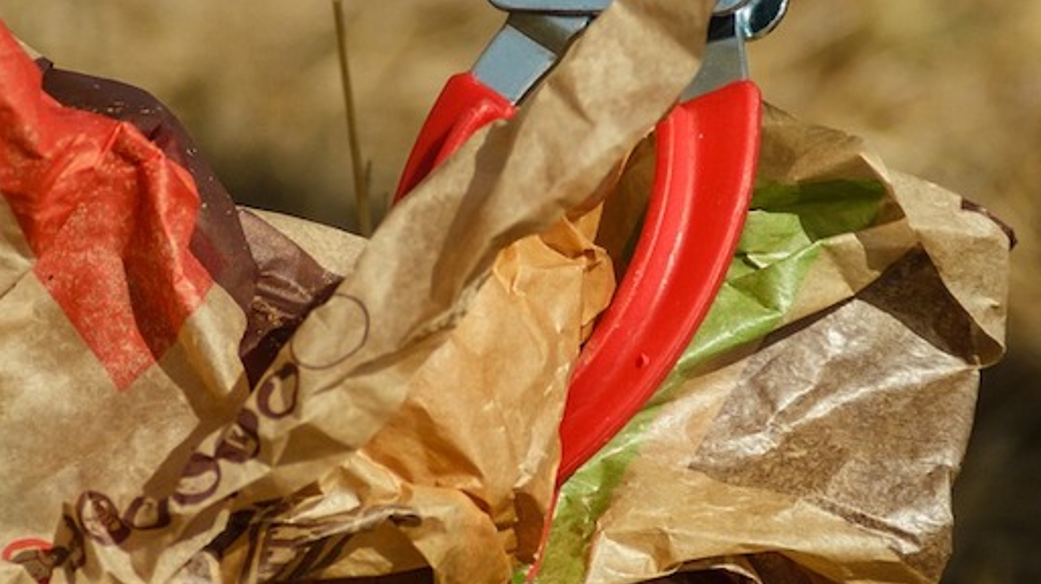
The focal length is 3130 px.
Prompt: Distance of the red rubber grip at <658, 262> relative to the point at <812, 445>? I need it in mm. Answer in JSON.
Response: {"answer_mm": 44}

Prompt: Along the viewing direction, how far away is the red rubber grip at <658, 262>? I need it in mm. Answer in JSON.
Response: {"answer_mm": 481}

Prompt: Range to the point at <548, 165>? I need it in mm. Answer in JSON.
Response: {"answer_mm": 456}

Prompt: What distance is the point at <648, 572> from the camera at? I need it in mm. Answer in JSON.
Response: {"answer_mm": 483}

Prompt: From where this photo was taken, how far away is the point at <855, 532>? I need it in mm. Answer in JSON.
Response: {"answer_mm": 494}

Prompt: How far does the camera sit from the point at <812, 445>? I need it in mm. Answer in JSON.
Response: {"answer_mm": 501}

